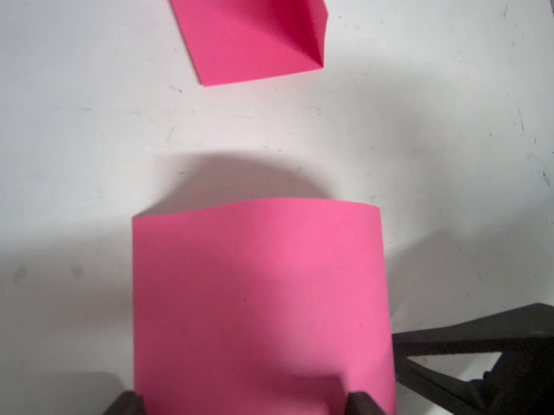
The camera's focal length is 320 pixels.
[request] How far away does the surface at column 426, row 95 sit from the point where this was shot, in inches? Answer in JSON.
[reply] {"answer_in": 9.3}
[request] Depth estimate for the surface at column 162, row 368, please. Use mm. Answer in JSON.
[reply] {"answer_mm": 87}
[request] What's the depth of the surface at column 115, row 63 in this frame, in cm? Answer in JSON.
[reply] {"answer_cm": 10.3}
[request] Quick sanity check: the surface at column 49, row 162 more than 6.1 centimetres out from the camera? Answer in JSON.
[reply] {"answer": true}
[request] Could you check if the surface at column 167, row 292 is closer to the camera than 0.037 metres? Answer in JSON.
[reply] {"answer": false}
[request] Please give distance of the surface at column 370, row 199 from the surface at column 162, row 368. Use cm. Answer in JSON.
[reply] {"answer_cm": 13.0}
